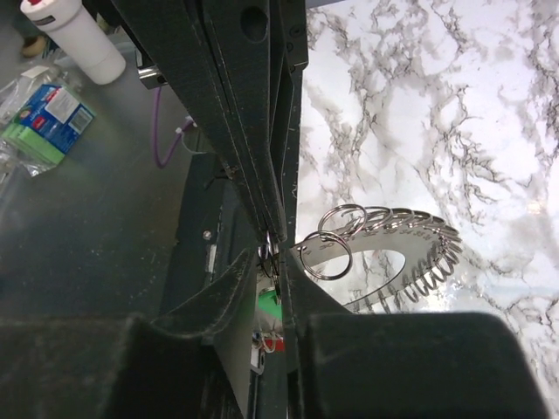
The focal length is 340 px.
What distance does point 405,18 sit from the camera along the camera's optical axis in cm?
52.9

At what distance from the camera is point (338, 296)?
359mm

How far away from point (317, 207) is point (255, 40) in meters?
0.320

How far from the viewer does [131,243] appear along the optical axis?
0.468 meters

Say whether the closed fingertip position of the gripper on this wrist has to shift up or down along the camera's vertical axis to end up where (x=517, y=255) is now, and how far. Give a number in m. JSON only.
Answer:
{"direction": "down", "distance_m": 0.023}

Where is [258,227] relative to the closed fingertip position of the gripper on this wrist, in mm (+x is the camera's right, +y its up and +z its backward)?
(-3, 13, 13)

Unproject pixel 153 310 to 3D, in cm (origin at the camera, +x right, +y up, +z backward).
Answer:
(-15.5, -11.9, -41.1)

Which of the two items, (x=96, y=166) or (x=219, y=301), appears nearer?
(x=219, y=301)

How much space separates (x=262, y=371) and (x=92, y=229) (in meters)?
0.331

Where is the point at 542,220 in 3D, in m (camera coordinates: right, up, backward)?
(0.260, -0.009, -0.337)

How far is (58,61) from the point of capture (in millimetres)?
753

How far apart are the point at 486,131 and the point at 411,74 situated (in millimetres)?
134

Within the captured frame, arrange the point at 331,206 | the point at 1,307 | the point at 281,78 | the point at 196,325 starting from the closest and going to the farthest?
1. the point at 196,325
2. the point at 281,78
3. the point at 331,206
4. the point at 1,307

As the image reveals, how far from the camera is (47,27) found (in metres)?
0.562

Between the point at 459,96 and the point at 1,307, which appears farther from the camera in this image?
the point at 1,307

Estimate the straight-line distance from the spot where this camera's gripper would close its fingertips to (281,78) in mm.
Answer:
80

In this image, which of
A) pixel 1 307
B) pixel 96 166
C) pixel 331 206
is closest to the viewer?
pixel 331 206

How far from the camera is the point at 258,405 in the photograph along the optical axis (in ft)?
1.095

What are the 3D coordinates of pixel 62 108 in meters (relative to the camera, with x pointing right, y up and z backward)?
(-0.373, 0.174, -0.576)

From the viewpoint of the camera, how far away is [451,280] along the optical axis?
13.21 inches

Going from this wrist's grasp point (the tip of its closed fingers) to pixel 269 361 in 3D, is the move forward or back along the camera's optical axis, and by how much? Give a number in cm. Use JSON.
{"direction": "forward", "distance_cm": 20.2}

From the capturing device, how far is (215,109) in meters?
0.112

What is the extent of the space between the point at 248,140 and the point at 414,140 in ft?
1.171

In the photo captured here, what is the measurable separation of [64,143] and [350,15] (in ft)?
1.764

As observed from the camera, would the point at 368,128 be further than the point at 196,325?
Yes

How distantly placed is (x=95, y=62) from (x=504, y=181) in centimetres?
68.9

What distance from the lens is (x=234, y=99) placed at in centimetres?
11.2
